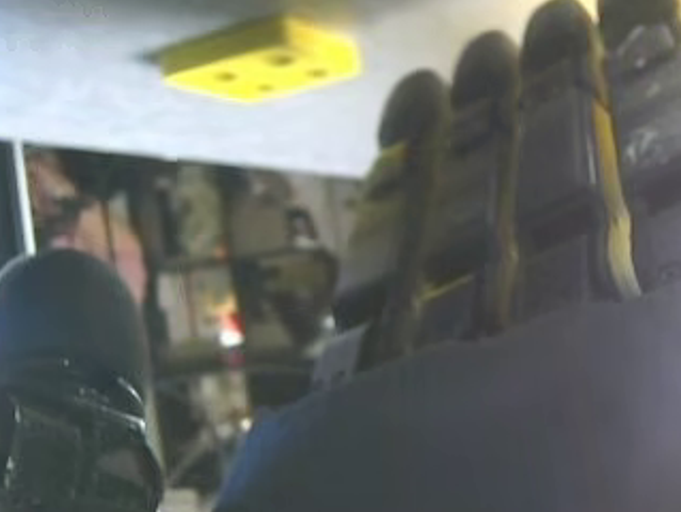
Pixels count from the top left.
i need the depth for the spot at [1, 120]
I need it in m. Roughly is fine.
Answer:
Estimated at 0.23 metres.
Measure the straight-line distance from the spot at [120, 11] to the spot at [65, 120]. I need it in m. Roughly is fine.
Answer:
About 0.09 metres apart.
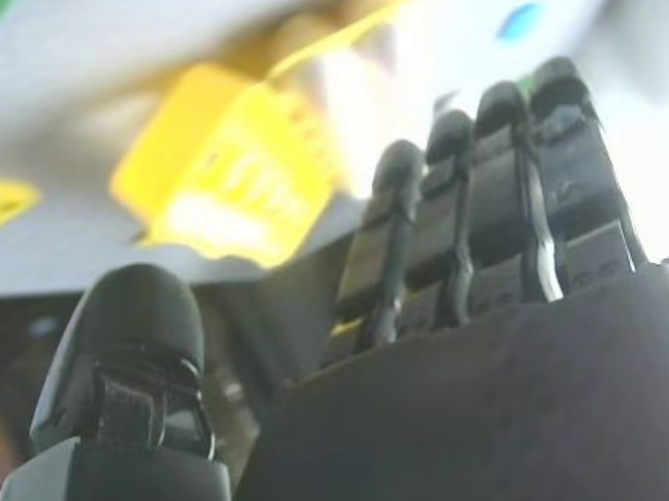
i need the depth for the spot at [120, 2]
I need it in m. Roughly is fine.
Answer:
Estimated at 0.21 metres.
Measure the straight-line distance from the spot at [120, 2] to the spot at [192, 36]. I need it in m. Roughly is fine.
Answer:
About 0.04 metres apart.
